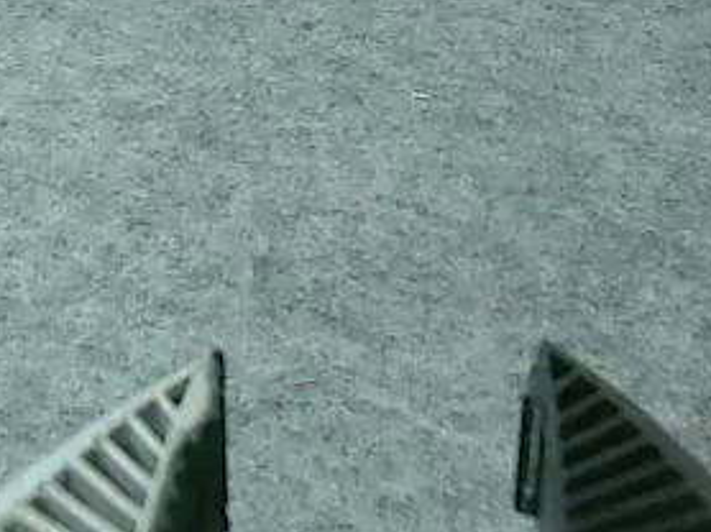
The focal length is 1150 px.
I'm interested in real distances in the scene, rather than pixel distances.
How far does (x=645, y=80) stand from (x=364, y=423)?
171mm

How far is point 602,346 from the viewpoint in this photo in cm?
30.2

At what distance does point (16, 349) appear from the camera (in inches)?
11.06

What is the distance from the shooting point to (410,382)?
0.286 m

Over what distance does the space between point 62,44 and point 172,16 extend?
0.124 feet

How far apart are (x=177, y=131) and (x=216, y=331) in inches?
3.00

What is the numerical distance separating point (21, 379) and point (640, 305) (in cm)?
16.2

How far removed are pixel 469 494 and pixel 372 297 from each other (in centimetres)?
6.1

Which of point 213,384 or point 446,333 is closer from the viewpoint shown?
point 213,384

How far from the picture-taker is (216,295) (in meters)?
0.298

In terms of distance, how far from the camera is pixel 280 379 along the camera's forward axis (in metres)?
0.282

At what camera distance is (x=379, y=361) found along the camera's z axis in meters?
0.289

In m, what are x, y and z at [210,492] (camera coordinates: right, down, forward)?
(-0.015, 0.024, 0.122)

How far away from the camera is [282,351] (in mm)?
288

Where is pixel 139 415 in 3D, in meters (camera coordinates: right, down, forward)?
(-0.022, 0.015, 0.119)

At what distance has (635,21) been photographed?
401 mm

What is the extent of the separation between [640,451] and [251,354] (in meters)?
0.189

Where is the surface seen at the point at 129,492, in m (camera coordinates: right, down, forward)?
(-0.021, 0.021, 0.108)

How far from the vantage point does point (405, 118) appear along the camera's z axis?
1.159 ft

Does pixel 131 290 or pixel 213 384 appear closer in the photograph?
pixel 213 384
